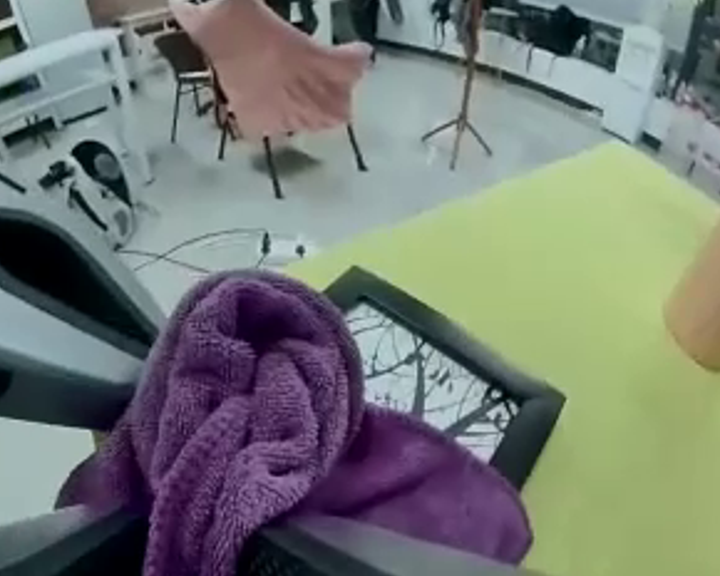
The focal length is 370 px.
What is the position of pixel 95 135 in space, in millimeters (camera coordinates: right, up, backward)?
(-1860, 1230, -2244)

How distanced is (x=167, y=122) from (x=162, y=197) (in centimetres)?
107.6

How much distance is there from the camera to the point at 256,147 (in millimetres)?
2081

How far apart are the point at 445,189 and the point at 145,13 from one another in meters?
3.200

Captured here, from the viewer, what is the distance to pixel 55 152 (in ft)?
6.675

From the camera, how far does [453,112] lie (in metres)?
2.791

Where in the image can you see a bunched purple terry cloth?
(252,400)

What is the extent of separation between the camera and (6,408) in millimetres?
69

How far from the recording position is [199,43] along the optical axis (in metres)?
1.273

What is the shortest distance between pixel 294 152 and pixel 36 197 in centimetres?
209.1

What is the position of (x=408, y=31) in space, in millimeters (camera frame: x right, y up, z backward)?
(749, 2883, -4158)

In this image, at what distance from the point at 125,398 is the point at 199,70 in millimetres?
2332

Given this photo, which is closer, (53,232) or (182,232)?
(53,232)

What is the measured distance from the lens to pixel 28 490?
67.4 cm

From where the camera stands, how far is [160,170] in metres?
1.830

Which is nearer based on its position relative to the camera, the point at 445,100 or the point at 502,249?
the point at 502,249

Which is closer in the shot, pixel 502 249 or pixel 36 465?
pixel 502 249

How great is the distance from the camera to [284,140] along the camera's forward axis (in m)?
2.158
